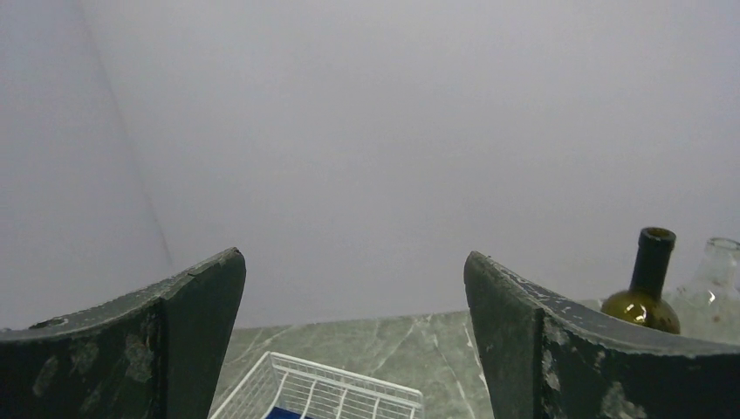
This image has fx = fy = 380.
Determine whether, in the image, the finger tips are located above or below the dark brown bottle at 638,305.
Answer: Above
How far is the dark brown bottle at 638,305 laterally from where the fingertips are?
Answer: Right 29.0 centimetres
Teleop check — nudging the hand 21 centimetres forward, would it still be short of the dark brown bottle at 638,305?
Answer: No
